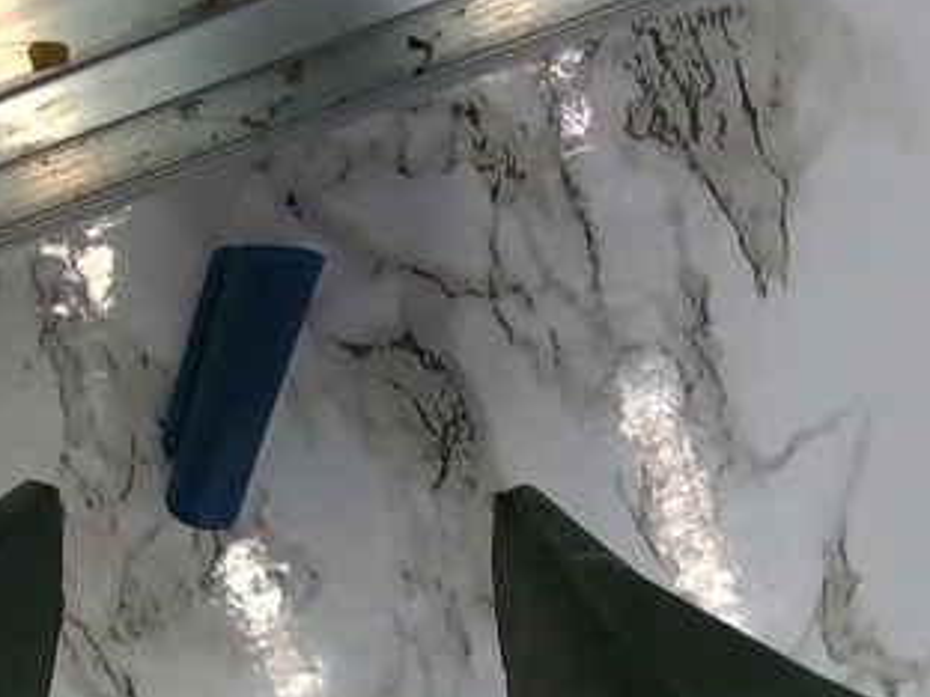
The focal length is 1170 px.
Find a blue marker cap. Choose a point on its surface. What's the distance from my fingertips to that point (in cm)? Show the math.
Where the fingertips would meet: at (279, 506), depth ≈ 14.9 cm
Blue marker cap: at (257, 287), depth ≈ 15.7 cm
Ahead = object depth - fingertip depth = 15.7 - 14.9 = 0.8 cm
Right of the fingertips ≈ -0.3 cm
Down from the fingertips ≈ -2.8 cm
Total distance = sqrt(ahead^2 + right^2 + down^2) = sqrt(0.8^2 + (-0.3)^2 + (-2.8)^2) = 2.9 cm
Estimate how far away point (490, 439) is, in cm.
17.1
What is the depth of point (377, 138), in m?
0.159
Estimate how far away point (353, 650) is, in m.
0.183
